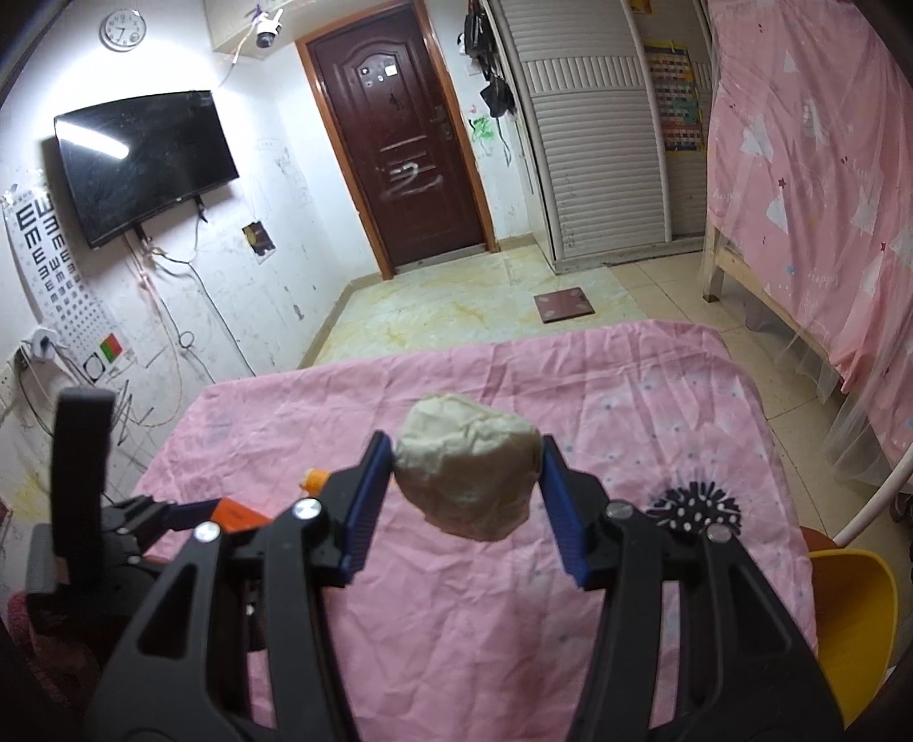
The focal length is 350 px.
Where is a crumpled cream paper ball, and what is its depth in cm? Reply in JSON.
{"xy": [468, 480], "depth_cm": 10.4}
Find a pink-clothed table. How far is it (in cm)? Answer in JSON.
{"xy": [628, 388], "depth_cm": 20.7}
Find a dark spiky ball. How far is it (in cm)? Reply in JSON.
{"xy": [694, 508], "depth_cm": 13.6}
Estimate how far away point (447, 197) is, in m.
2.319
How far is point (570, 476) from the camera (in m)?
0.092
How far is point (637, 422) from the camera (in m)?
0.188
